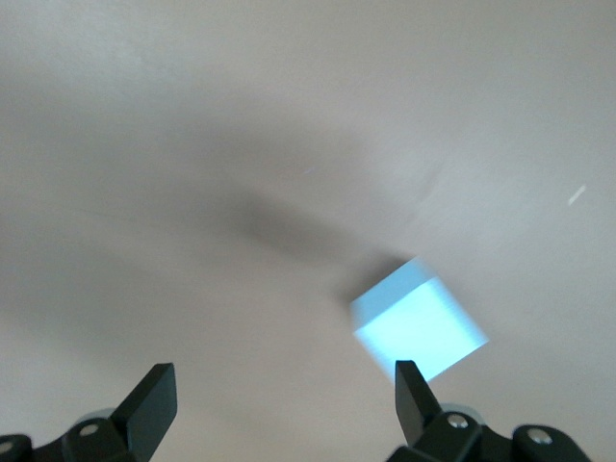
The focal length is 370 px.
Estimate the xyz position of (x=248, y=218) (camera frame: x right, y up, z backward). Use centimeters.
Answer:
(-5.1, 1.1, -30.7)

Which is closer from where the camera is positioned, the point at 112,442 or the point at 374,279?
the point at 112,442

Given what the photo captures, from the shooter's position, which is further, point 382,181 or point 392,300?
point 382,181

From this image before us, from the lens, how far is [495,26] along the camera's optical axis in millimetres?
262

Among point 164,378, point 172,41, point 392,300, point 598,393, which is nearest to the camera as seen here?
point 164,378

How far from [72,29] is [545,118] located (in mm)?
369

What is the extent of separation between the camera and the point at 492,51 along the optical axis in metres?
0.265

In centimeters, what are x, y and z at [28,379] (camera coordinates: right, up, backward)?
(-27.4, -14.3, -35.9)

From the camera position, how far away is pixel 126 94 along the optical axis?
11.70 inches

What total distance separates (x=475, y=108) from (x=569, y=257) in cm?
13.8

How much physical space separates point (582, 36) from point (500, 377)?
0.877 feet

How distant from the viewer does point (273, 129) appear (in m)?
0.291

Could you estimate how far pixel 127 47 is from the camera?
29.0 centimetres

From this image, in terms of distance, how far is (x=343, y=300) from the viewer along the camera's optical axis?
313 millimetres

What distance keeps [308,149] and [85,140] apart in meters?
0.187

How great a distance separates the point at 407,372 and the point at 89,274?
0.305 m

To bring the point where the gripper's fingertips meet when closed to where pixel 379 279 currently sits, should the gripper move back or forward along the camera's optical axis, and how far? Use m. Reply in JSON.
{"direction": "forward", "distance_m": 0.144}

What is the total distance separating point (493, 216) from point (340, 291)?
135 millimetres

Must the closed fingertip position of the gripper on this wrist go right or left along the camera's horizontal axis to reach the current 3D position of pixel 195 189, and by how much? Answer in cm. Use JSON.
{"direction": "left", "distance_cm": 8.4}

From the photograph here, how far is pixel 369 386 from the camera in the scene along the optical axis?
1.069 feet

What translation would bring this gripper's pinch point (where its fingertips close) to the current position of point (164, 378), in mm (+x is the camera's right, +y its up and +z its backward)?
(-43, 6, 27)

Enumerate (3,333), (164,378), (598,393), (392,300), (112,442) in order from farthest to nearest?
(3,333)
(598,393)
(392,300)
(164,378)
(112,442)

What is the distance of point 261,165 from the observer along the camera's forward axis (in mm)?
298

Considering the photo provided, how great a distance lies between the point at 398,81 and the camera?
0.904 feet

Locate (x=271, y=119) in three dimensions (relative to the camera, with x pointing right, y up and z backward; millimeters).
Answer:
(-30, 88, -290)

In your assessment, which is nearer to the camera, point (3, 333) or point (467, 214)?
point (467, 214)

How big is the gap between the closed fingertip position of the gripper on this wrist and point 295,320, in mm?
158
